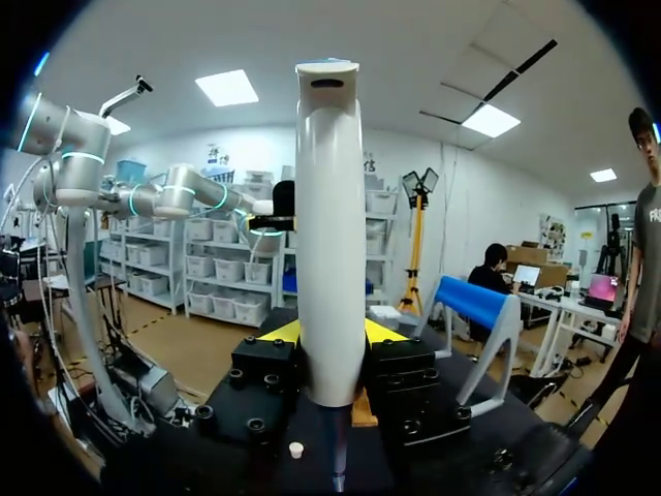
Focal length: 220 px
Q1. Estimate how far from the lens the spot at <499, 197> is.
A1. 274 cm, roughly.

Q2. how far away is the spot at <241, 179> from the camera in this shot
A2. 264 cm or so.

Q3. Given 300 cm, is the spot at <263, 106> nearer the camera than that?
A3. Yes.

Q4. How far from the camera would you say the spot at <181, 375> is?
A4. About 111 cm from the camera.

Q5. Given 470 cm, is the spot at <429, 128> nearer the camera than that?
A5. Yes.

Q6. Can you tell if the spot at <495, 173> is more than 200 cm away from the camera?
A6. Yes.

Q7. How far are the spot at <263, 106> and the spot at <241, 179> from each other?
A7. My estimate is 100 cm.

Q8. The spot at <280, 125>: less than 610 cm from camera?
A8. Yes.

